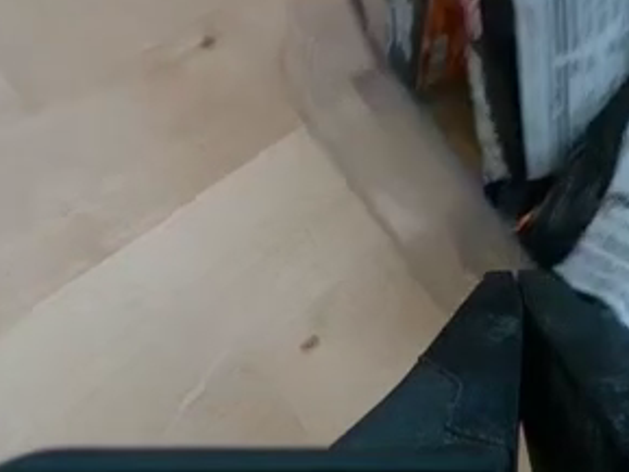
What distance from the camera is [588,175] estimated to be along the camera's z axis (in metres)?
0.178

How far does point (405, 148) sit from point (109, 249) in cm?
9.3

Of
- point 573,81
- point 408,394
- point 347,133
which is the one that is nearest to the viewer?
point 408,394

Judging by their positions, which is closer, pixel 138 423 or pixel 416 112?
pixel 138 423

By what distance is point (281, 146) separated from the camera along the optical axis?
22.4cm

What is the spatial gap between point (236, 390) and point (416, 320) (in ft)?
0.184

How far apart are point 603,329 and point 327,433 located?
5.57 inches

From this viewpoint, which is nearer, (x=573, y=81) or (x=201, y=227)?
(x=573, y=81)

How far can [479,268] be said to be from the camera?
22.5cm

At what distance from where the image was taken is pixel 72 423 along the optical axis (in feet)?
0.661

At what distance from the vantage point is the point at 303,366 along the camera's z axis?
212 mm

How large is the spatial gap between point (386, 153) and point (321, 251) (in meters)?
0.039

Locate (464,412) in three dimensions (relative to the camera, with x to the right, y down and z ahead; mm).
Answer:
(14, 16, 63)

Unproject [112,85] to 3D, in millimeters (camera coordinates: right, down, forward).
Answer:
(-58, -45, 221)

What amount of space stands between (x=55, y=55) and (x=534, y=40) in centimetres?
14.0

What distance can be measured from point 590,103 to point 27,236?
157mm

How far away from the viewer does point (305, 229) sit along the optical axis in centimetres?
22.0

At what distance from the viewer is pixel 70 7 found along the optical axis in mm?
224

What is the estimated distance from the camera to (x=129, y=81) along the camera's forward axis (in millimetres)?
222

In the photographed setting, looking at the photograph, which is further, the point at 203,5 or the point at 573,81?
the point at 203,5

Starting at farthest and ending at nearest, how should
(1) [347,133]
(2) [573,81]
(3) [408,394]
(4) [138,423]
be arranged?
1. (1) [347,133]
2. (4) [138,423]
3. (2) [573,81]
4. (3) [408,394]

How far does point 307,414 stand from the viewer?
20.9cm

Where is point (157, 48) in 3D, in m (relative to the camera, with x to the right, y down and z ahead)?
(-0.047, -0.058, 0.225)
